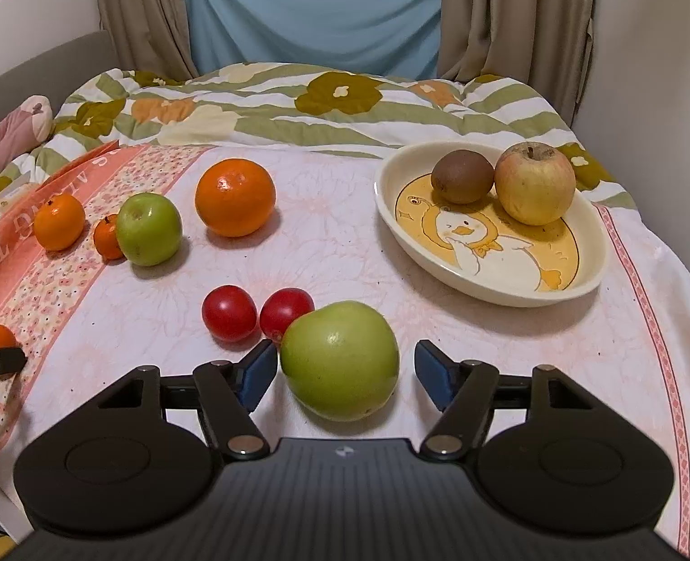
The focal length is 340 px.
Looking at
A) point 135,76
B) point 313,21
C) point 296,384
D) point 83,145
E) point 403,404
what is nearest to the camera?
point 296,384

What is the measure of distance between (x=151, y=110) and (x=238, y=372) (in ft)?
3.608

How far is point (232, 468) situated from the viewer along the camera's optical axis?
50 mm

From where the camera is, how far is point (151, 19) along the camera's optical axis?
0.972 m

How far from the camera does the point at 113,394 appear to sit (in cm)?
6.9

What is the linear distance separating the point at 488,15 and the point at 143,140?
120.6 centimetres

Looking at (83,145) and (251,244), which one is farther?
(83,145)

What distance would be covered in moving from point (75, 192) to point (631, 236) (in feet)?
2.103

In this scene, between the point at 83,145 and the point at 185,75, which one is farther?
the point at 185,75

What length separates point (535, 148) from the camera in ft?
0.767

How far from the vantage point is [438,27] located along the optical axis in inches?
43.52

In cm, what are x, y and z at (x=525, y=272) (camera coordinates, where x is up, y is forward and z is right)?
(0.5, 22.4, 13.2)

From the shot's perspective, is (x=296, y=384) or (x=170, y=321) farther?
(x=170, y=321)

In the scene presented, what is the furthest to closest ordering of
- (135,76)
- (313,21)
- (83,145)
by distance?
(313,21)
(135,76)
(83,145)

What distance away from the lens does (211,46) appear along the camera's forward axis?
4.076ft

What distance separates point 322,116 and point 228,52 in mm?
934

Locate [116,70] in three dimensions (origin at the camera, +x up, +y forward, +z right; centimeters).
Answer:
(85.0, 94.1, -93.8)

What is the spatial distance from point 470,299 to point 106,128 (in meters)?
1.107

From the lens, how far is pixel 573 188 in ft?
0.717

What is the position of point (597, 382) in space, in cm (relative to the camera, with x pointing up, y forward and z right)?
(-6.9, 16.8, 16.5)

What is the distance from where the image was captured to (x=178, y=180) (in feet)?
1.022

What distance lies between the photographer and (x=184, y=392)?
0.287 feet

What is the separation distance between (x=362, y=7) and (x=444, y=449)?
1569mm
